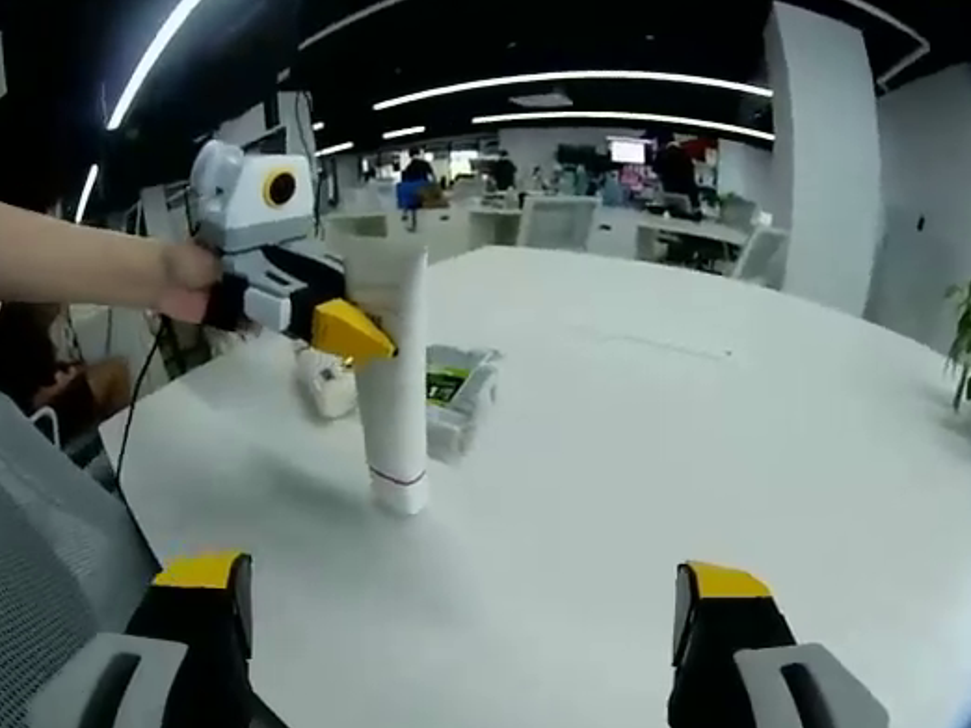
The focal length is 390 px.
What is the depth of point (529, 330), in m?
0.57
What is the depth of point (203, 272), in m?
0.23
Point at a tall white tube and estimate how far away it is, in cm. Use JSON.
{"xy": [384, 270], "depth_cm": 20.1}
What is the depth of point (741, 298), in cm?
70.3
